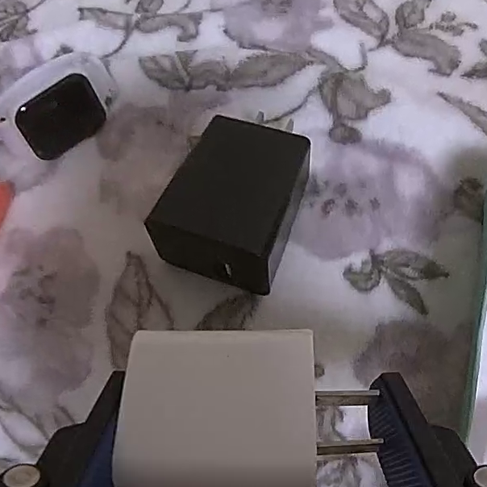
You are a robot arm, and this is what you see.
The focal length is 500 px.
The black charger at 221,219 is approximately 0.042 meters in width.
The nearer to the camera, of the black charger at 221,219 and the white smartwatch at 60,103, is the black charger.
